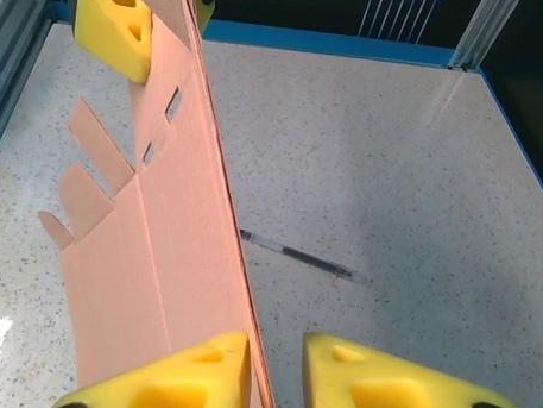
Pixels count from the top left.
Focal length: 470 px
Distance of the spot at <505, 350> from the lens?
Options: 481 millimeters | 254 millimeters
481 millimeters
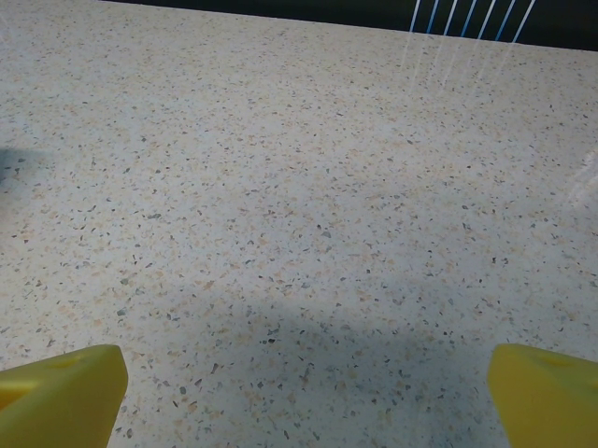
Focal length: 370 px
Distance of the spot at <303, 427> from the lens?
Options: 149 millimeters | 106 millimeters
149 millimeters
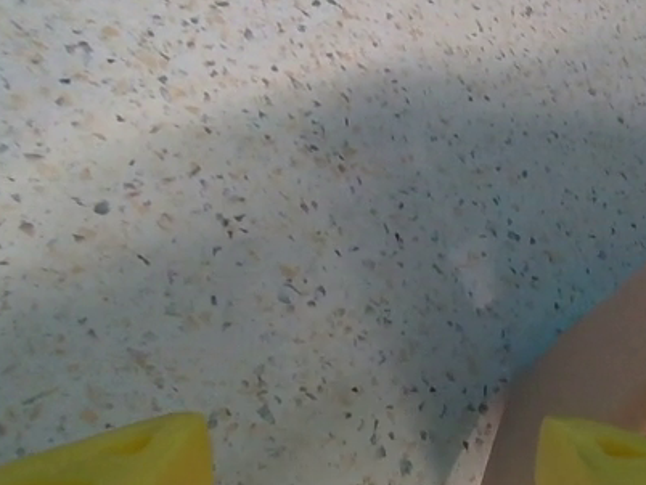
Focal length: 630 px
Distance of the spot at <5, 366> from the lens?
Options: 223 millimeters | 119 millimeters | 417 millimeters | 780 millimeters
119 millimeters
